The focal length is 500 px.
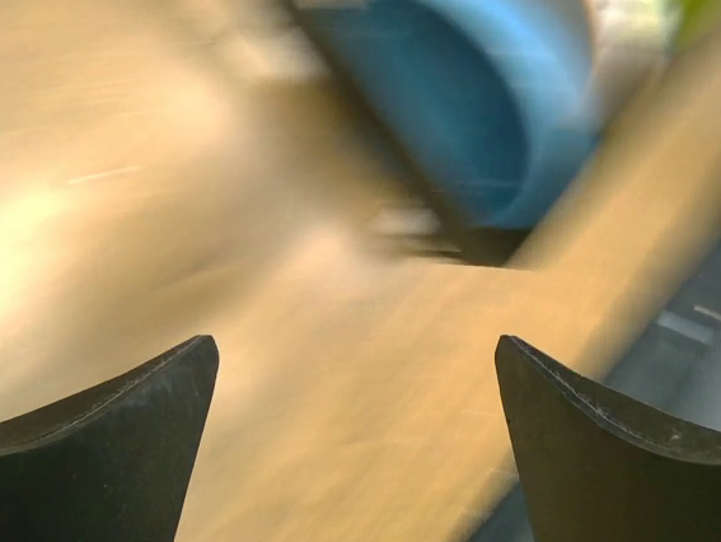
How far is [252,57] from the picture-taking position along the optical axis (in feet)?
0.790

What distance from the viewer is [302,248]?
0.851ft

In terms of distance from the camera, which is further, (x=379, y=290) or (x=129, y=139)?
(x=379, y=290)

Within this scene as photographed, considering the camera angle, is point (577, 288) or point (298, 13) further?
point (577, 288)

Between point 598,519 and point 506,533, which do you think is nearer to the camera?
point 598,519

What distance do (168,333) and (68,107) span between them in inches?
4.16

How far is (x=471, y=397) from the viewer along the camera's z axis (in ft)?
1.034

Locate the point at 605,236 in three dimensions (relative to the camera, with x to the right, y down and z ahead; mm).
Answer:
(178, -25, 354)

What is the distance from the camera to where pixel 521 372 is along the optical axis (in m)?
0.124

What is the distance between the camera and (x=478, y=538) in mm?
329

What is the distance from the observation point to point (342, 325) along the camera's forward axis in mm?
273

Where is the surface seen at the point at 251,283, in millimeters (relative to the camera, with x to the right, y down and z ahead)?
(-54, 6, 250)

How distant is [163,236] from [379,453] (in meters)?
0.171

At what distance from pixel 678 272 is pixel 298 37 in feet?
1.129

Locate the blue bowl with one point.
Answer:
(474, 101)

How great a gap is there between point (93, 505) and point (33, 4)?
8.12 inches

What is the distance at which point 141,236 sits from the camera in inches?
8.94

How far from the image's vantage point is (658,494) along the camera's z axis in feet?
0.206
